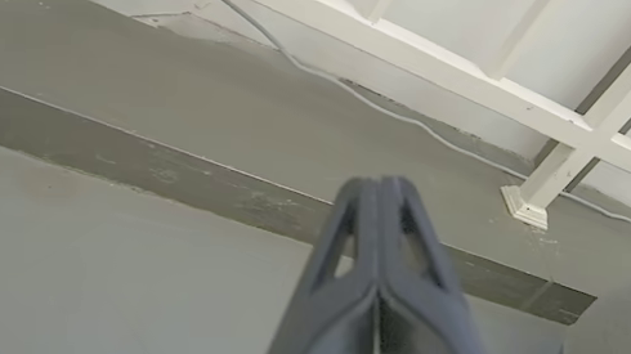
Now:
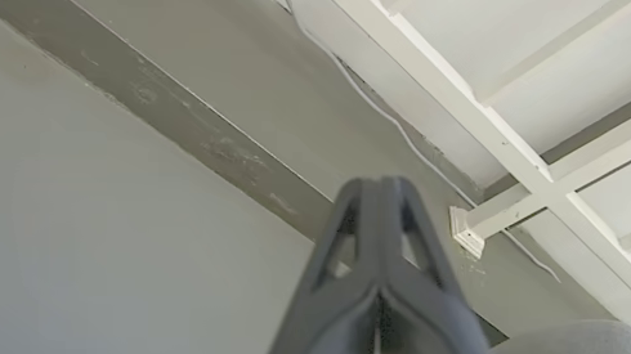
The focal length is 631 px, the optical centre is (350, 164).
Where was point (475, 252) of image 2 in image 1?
[540, 224]
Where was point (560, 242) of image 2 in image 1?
[626, 187]
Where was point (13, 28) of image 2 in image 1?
[28, 155]
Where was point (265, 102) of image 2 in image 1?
[283, 145]
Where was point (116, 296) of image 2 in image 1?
out of view
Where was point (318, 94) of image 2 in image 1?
[334, 120]
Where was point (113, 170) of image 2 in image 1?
[157, 256]
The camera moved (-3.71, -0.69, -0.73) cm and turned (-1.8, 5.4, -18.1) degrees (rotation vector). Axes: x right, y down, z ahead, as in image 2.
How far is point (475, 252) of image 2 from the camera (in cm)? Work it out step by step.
Same point in image 1: (540, 224)
Lens distortion: small
With the camera's turn undone = (540, 224) rotated by (1.8, -5.4, 18.1) degrees = (453, 249)
Parallax in x = 453 - 475 = -22 px
Pixels from centre = 453 - 350 = 103 px
Depth = (focal length × move right - pixels from centre × move ahead) / parallax = (631 × (-3.71) - 103 × (-0.73)) / (-22) = (-2341.01 - (-75.19)) / (-22) = -2265.82 / (-22) = 103.0 cm
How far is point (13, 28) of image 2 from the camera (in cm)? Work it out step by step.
Same point in image 1: (28, 155)
Lens distortion: small
With the camera's turn undone = (28, 155) rotated by (1.8, -5.4, 18.1) degrees = (-28, 19)
Parallax in x = -28 - 13 = -41 px
Pixels from centre = -28 - 350 = -378 px
Depth = (focal length × move right - pixels from centre × move ahead) / parallax = (631 × (-3.71) - (-378) × (-0.73)) / (-41) = (-2341.01 - 275.94) / (-41) = -2616.95 / (-41) = 63.8 cm
